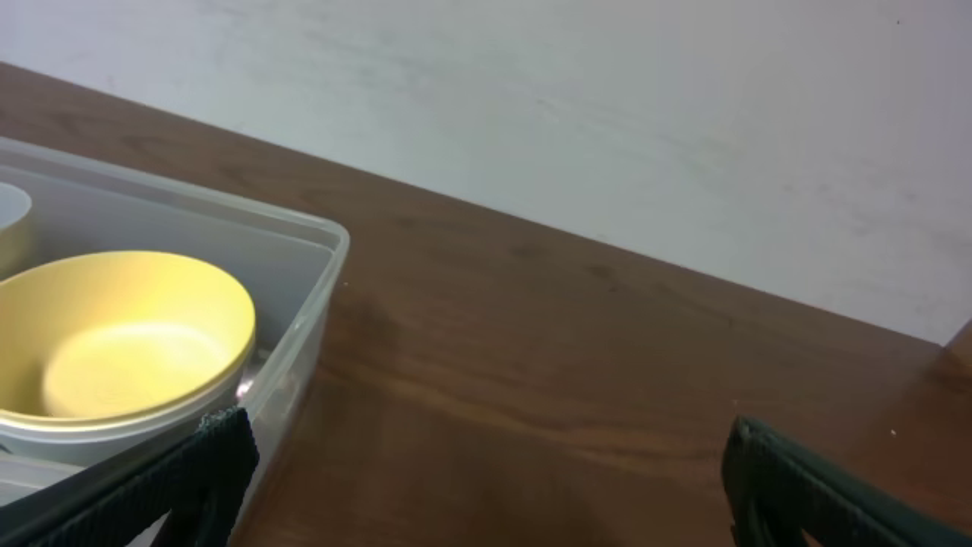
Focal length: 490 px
Is the target, the yellow bowl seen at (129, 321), left or right of where the fingers are?
=> Left.
How far ahead of your fingertips is the yellow bowl, counting only the way the gripper faces? Roughly is fine.
=> 0.16 meters.
